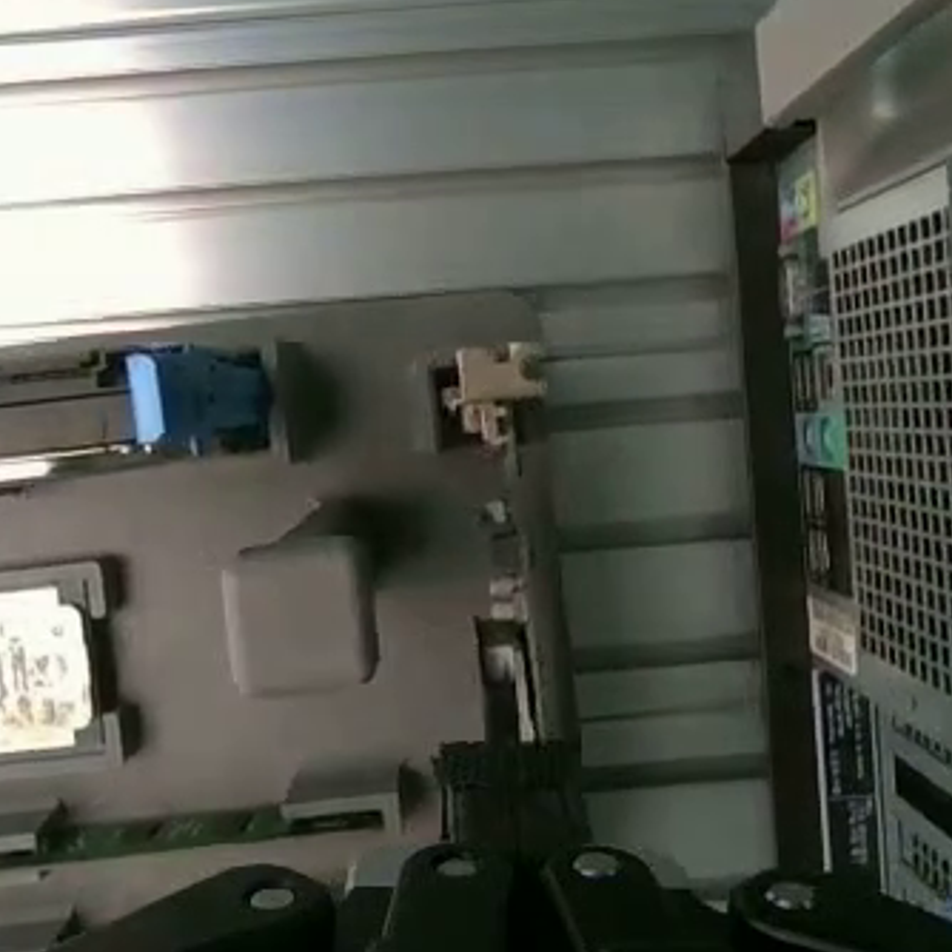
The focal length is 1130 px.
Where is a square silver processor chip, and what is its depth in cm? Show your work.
Location: (18, 645)
Endpoints: (10, 590), (28, 752)
Size in pixels = √((28 - 10)² + (752 - 590)²) = 163 px
Actual size ≈ 5.0 cm
Distance = focal length × actual size / size in pixels = 1130 × 5.0 / 163 = 34.7 cm
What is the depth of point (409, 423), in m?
0.360
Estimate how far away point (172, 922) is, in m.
0.094
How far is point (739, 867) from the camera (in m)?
0.368
